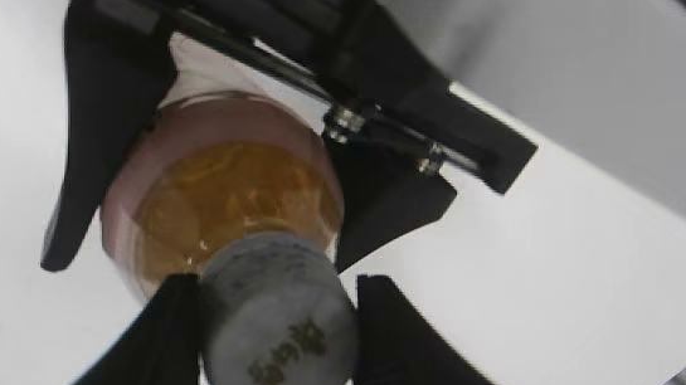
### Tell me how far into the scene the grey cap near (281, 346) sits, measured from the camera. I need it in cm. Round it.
10 centimetres.

